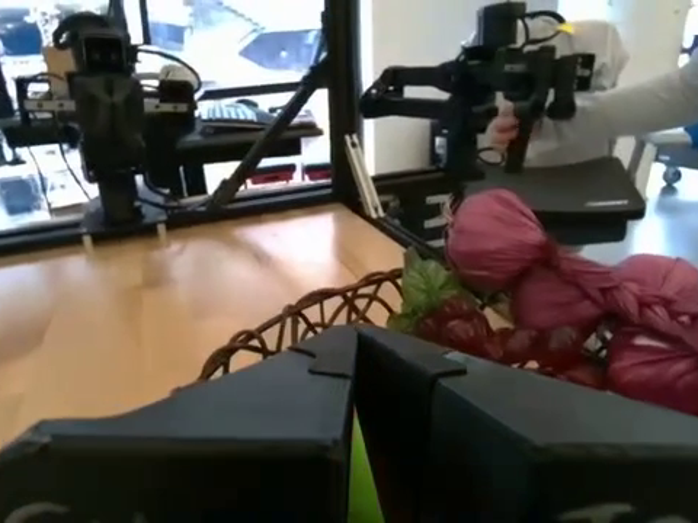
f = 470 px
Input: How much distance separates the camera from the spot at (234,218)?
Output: 0.763m.
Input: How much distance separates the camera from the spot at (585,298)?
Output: 0.242m.
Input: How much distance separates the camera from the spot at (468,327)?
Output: 0.230m.
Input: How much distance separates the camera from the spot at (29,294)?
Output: 0.531m.
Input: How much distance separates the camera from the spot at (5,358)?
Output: 0.405m.
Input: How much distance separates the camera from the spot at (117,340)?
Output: 0.429m.
